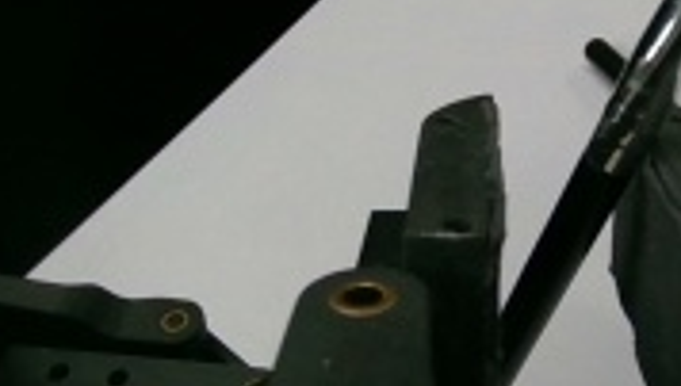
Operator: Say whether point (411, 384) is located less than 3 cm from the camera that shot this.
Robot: No.
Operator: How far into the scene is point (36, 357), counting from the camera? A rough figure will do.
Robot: 15 cm.
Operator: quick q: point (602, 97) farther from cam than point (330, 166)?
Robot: No.
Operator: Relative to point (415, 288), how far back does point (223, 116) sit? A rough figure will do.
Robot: 47 cm.
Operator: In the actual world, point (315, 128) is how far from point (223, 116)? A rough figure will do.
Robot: 11 cm.
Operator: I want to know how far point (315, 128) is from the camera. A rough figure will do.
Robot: 46 cm.
